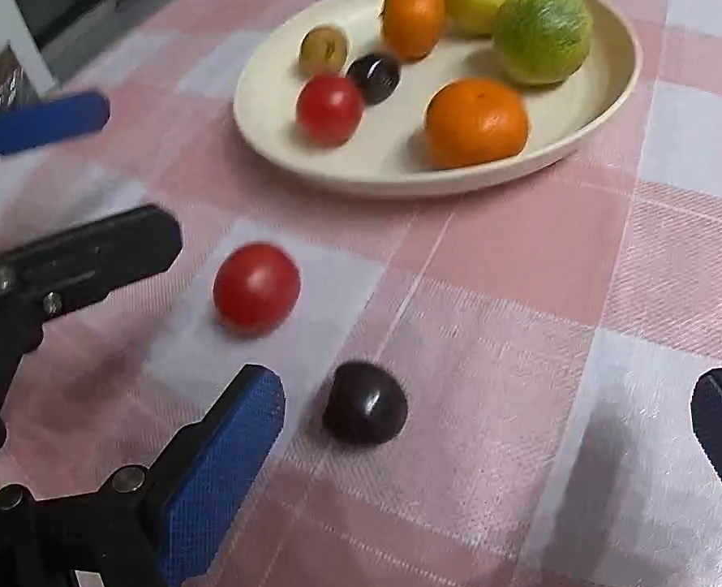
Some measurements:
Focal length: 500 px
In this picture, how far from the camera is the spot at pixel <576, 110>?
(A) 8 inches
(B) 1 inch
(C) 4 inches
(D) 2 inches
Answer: (A) 8 inches
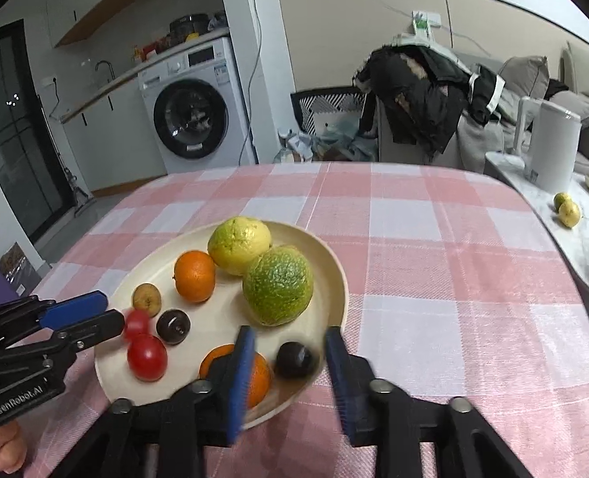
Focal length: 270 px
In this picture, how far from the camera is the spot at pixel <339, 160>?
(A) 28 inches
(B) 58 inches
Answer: (B) 58 inches
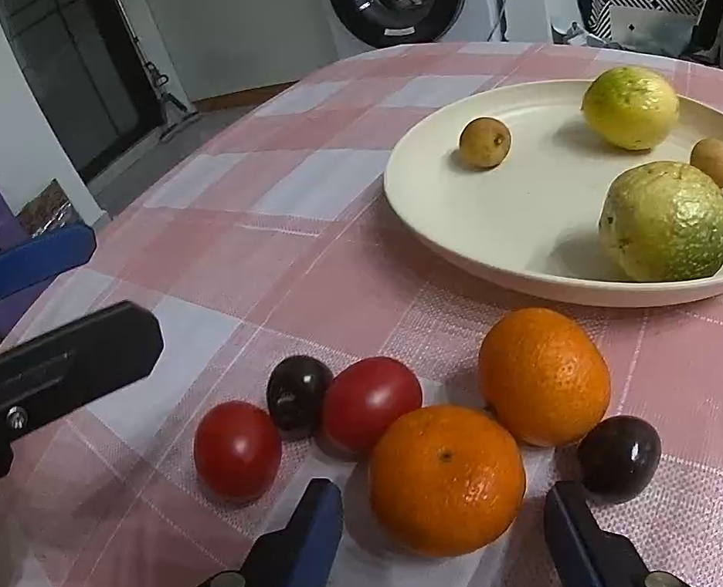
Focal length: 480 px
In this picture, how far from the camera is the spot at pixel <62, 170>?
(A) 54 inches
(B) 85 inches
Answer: (A) 54 inches
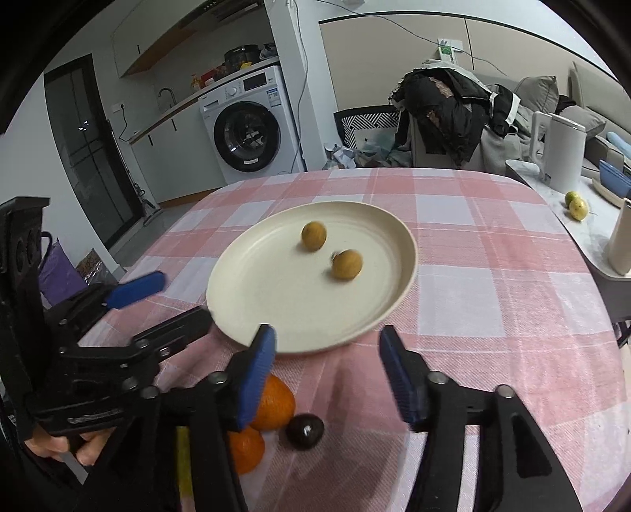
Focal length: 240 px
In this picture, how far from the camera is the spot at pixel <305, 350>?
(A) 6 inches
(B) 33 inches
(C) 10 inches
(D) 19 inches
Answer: (A) 6 inches
